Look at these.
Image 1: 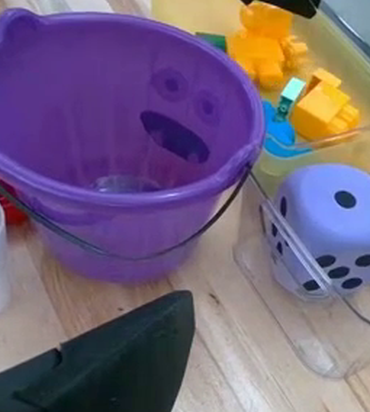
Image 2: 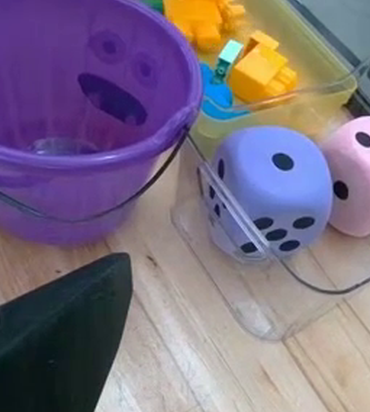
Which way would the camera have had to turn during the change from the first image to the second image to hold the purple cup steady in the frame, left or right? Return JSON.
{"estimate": "left"}
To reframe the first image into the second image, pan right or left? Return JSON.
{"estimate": "right"}
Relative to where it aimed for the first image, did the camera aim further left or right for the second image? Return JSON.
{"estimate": "right"}
